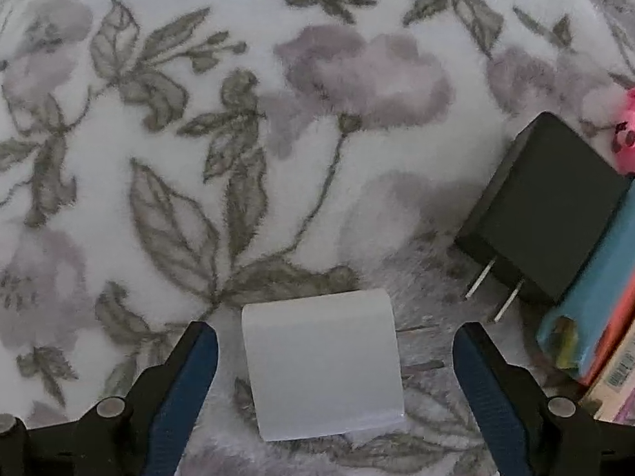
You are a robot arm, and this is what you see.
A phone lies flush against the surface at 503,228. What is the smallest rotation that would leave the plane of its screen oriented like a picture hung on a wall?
85°

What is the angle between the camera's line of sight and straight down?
7°

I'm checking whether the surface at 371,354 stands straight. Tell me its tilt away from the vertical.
88°

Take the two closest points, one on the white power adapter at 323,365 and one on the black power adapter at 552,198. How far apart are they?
1 in

